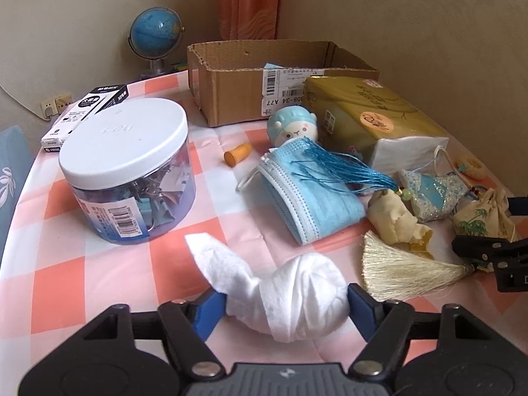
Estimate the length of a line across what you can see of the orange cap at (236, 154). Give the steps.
Physical size: about 2.8 cm
Edge pixels: (225, 161), (252, 147)
Size in pixels = sqrt((252 - 225)^2 + (161 - 147)^2) = 30 px
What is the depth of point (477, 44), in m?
0.256
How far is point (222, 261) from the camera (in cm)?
13.8
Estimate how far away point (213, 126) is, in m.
0.284
